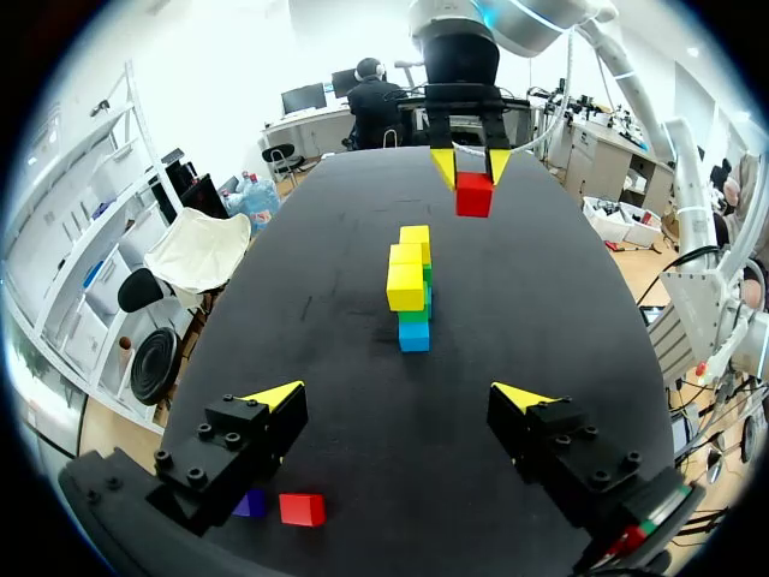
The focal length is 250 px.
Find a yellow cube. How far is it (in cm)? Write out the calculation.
Position in the image: (404, 277)
Endpoints: (403, 265), (406, 310)
Span in pixels = √((406 − 403)² + (310 − 265)²) = 45 px
Real span ≈ 4.1 cm
Distance from the camera = focal length × real span ÷ span in pixels = 250 × 4.1 ÷ 45 = 22.8 cm
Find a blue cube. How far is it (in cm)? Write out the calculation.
Position in the image: (412, 333)
Endpoints: (399, 337), (429, 337)
Span in pixels = 429 − 399 = 30 px
Real span ≈ 3.0 cm
Distance from the camera = focal length × real span ÷ span in pixels = 250 × 3.0 ÷ 30 = 25.0 cm
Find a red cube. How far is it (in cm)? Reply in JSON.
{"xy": [474, 186], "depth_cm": 19.1}
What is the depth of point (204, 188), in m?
1.24
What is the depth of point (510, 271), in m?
0.33
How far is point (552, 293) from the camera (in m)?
0.30
